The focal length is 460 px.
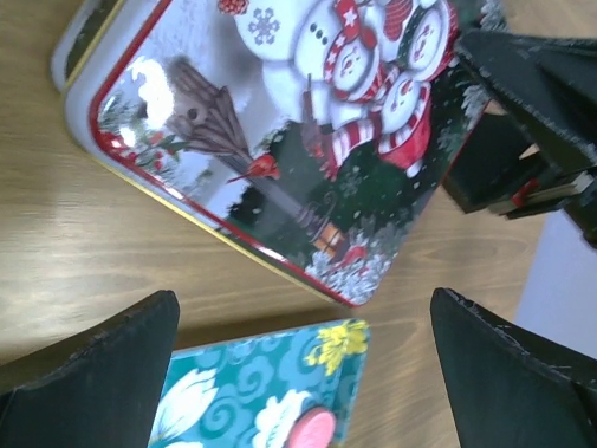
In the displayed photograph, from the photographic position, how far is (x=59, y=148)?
174 mm

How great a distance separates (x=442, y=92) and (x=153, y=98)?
0.132 metres

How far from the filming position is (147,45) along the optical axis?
119mm

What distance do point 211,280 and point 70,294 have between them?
0.227 feet

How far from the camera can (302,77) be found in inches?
5.94

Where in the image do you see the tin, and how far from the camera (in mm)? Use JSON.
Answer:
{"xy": [280, 101], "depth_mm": 150}

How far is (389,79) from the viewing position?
17.7cm

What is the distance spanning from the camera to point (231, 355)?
0.258m

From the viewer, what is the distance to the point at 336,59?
15.7 centimetres

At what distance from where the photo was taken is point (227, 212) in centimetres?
14.9

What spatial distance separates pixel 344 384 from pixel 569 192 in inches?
8.10

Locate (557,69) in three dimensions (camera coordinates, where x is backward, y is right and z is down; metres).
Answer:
(-0.198, 0.112, -0.067)

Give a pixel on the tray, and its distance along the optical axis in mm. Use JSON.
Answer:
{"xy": [221, 420], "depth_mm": 265}

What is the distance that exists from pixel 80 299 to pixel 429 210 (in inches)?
10.80

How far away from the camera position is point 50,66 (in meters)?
0.165

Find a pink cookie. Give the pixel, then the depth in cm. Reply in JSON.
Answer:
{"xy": [312, 434], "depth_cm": 32.5}

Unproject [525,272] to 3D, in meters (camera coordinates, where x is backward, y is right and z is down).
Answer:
(-0.598, 0.300, 0.063)

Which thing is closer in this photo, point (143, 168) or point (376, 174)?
point (143, 168)

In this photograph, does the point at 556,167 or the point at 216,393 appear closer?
the point at 556,167

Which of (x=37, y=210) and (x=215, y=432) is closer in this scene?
(x=37, y=210)
